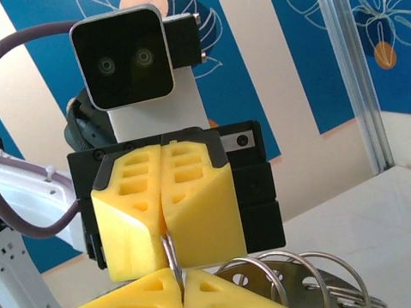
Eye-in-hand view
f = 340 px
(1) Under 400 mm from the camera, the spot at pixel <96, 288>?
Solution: No
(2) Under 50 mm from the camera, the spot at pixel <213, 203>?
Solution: No
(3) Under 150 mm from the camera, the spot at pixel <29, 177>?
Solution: No
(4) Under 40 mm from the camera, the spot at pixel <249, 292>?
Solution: No
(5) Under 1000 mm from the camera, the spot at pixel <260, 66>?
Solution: Yes
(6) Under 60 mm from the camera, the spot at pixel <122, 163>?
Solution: No
